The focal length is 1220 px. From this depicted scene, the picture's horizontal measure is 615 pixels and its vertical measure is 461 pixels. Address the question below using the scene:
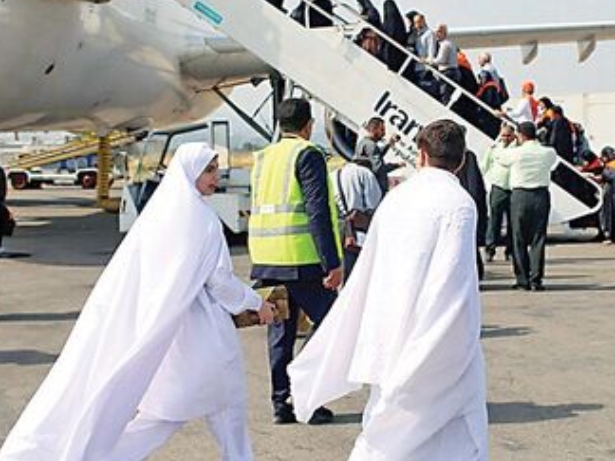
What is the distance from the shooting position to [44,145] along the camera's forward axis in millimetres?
44962

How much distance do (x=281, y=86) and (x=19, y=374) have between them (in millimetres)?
13003

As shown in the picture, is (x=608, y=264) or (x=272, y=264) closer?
(x=272, y=264)

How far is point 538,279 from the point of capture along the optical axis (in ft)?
39.5

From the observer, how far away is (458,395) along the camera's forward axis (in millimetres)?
4414

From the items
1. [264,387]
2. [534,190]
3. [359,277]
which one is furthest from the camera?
[534,190]

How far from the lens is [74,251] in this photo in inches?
656

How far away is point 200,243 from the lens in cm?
502

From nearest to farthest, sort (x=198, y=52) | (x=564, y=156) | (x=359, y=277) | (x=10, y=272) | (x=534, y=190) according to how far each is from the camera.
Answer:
1. (x=359, y=277)
2. (x=534, y=190)
3. (x=10, y=272)
4. (x=564, y=156)
5. (x=198, y=52)

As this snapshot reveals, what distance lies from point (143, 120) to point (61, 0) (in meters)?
6.78

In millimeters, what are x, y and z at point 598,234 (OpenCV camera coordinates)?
(4404, 56, 18467)

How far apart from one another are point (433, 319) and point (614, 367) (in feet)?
13.4

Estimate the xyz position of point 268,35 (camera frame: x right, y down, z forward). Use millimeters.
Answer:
(-496, -2491, 15518)

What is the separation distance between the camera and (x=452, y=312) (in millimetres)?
4326

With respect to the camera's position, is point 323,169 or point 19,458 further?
point 323,169

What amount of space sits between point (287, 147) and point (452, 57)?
11.1 m

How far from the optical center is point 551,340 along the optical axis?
9116mm

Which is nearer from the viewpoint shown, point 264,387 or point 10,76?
point 264,387

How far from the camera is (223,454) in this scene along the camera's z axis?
5.30 m

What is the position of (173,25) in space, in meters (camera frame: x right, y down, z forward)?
(-2.23, -3.42, 20.32)

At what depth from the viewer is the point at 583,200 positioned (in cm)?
1743

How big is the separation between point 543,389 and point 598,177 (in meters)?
11.6

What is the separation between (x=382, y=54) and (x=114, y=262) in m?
12.0
